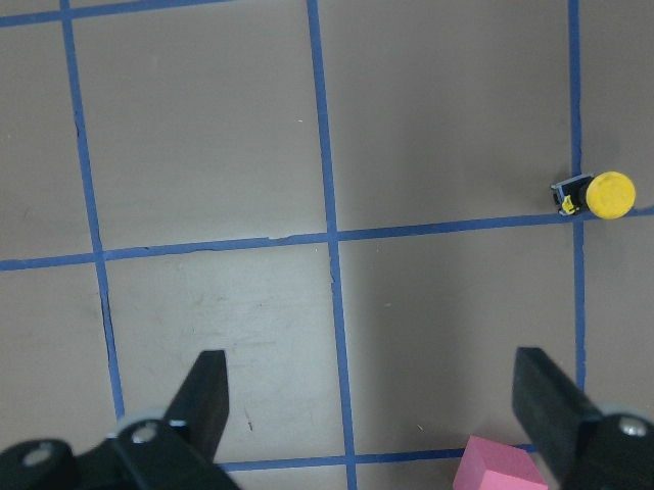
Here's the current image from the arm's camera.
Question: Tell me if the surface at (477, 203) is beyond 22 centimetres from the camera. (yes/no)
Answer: yes

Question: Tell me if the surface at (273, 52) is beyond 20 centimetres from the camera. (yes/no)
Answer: yes

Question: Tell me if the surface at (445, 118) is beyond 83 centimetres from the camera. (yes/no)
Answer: no

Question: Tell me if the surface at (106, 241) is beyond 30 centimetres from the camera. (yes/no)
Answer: yes

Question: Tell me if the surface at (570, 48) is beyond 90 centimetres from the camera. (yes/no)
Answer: no

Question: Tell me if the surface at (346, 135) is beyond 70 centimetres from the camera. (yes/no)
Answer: no

